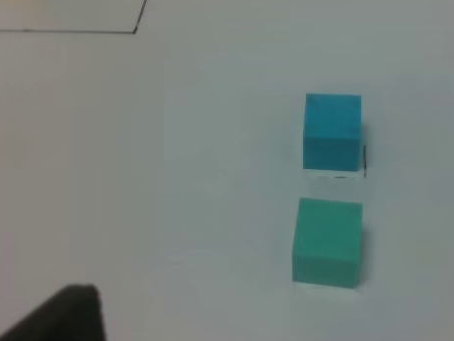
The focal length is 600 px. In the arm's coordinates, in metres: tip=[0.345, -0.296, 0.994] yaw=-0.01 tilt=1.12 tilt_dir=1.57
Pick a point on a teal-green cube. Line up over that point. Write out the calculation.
Teal-green cube: at (328, 232)
Where the gripper would land: below the picture
Offset right in the picture: about 0.023 m
Offset up in the picture: about 0.151 m
Picture right, in the arm's axes = (cos(yaw), sin(yaw)) = (cos(-0.01), sin(-0.01)) = (1.000, -0.010)
Picture up, in the arm's axes = (-sin(yaw), cos(yaw)) = (0.010, 1.000)
Move = offset right * picture right + offset up * picture up = 0.023 * (1.000, -0.010) + 0.151 * (0.010, 1.000) = (0.025, 0.151) m
New position = tip + move = (0.345, -0.296) + (0.025, 0.151) = (0.370, -0.145) m
Length of the move = sqrt(0.025^2 + 0.151^2) = 0.153 m
Lined up to begin with (within 0.02 m)? 0.153 >= 0.02, so no
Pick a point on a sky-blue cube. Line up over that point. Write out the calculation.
Sky-blue cube: at (333, 127)
Where the gripper would land: below the picture
Offset right in the picture: about 0.032 m
Offset up in the picture: about 0.232 m
Picture right, in the arm's axes = (cos(yaw), sin(yaw)) = (cos(-0.01), sin(-0.01)) = (1.000, -0.010)
Picture up, in the arm's axes = (-sin(yaw), cos(yaw)) = (0.010, 1.000)
Move = offset right * picture right + offset up * picture up = 0.032 * (1.000, -0.010) + 0.232 * (0.010, 1.000) = (0.034, 0.232) m
New position = tip + move = (0.345, -0.296) + (0.034, 0.232) = (0.379, -0.064) m
Length of the move = sqrt(0.034^2 + 0.232^2) = 0.234 m
Lined up to begin with (within 0.02 m)? 0.234 >= 0.02, so no
